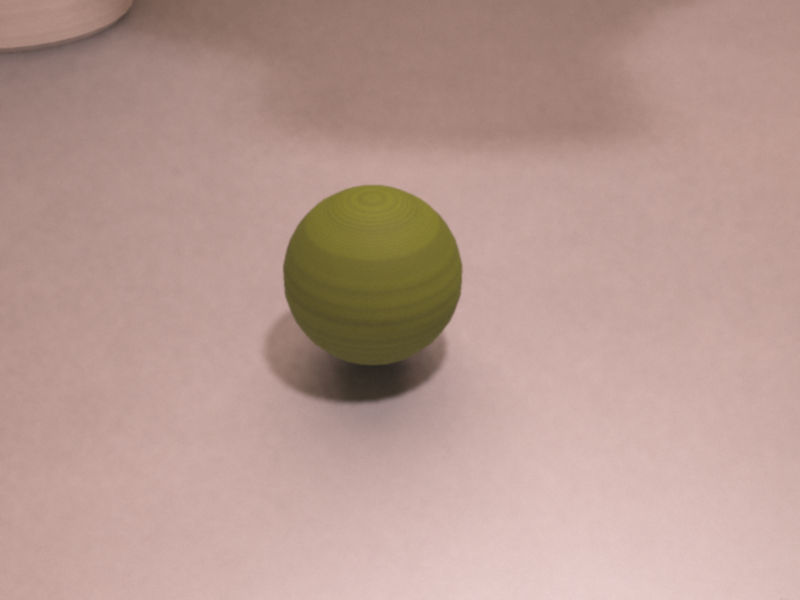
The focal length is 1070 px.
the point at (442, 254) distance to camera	12.7 inches
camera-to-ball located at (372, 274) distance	12.3 inches
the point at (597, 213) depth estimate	16.8 inches
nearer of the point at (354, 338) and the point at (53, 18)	the point at (354, 338)
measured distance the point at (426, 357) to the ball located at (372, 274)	2.0 inches
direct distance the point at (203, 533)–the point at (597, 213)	8.4 inches
